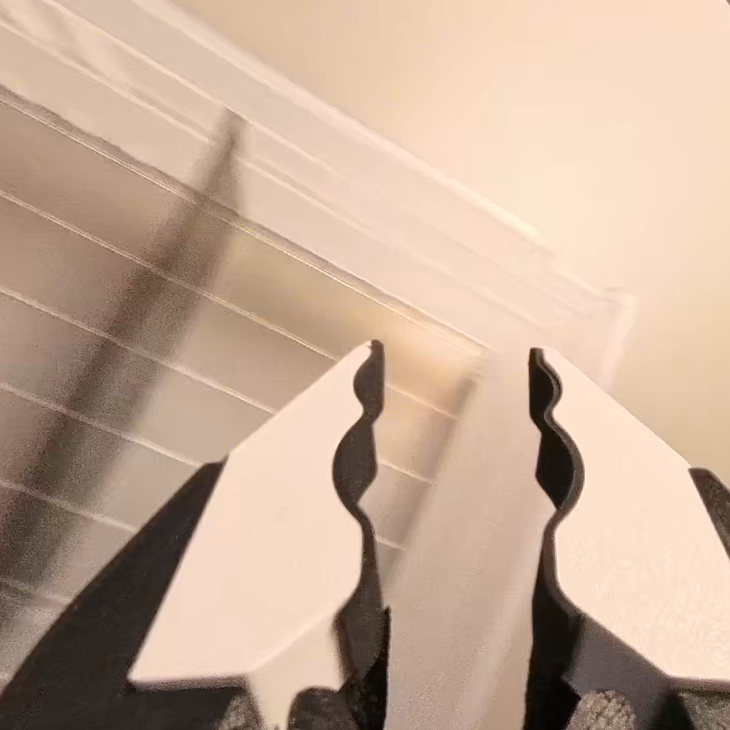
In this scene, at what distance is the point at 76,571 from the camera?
0.821ft

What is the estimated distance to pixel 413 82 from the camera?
0.291m

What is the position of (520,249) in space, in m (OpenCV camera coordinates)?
(0.063, -0.045, 0.215)

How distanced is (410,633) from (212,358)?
156 millimetres

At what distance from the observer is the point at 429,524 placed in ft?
0.880

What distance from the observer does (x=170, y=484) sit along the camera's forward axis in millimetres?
258

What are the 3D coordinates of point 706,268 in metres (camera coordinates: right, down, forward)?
(0.204, -0.058, 0.306)

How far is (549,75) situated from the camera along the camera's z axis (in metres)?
0.302

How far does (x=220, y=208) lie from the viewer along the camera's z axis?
273 mm

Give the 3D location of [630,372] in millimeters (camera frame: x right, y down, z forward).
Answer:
(151, 4, 293)

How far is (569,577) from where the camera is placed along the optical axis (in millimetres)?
70

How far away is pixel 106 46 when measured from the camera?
0.225m

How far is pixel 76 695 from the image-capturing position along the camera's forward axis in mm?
65
